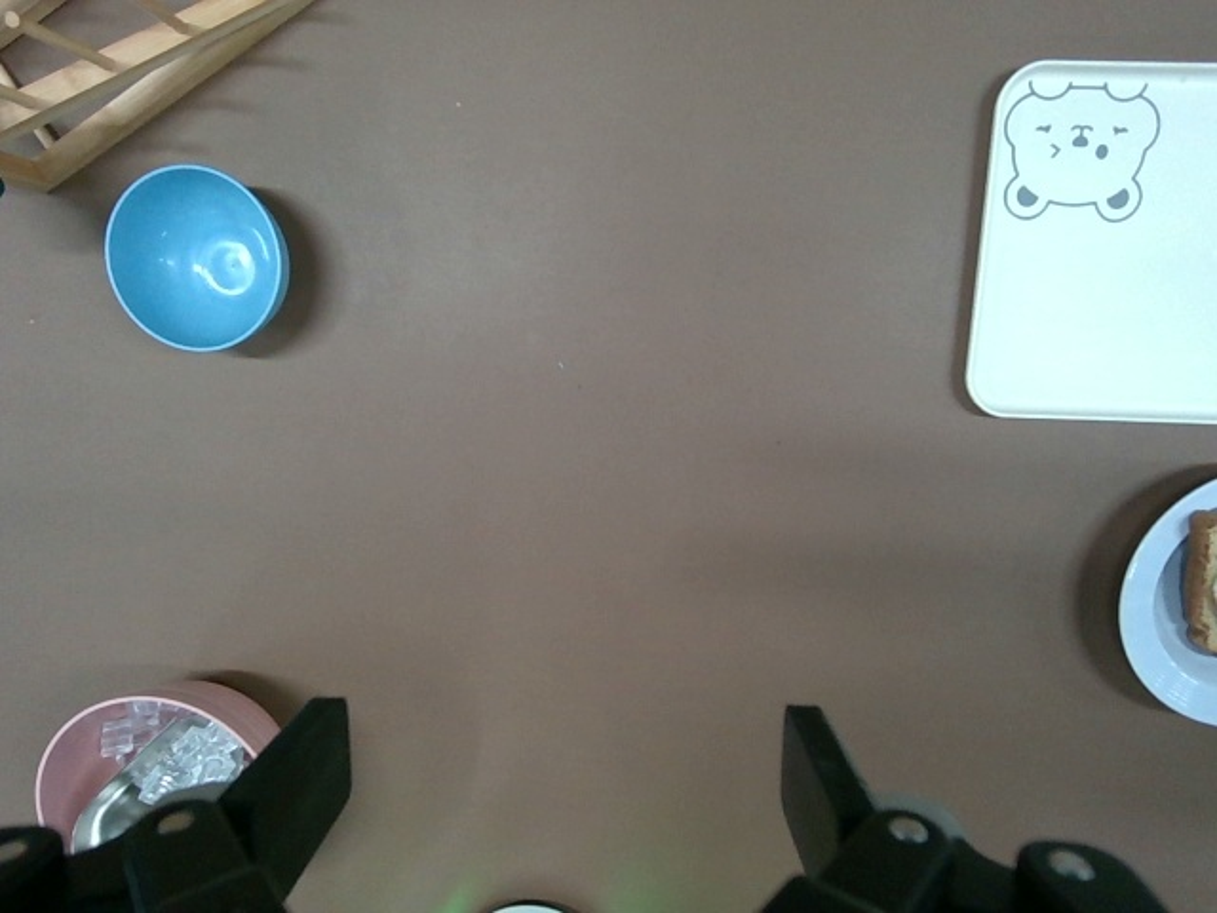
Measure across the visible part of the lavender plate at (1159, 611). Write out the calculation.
Physical size ≈ 16.5 cm
Edge pixels: (1167, 508), (1167, 706)
Size in pixels = 706 - 508 = 198 px
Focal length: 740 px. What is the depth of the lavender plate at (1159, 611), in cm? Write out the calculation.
Distance = focal length × physical size / size in pixels = 740 × 16.5 / 198 = 61.7 cm
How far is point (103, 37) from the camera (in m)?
0.57
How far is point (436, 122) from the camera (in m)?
0.57
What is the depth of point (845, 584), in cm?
62.3
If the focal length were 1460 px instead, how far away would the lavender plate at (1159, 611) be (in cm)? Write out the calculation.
Distance = focal length × physical size / size in pixels = 1460 × 16.5 / 198 = 121.7 cm
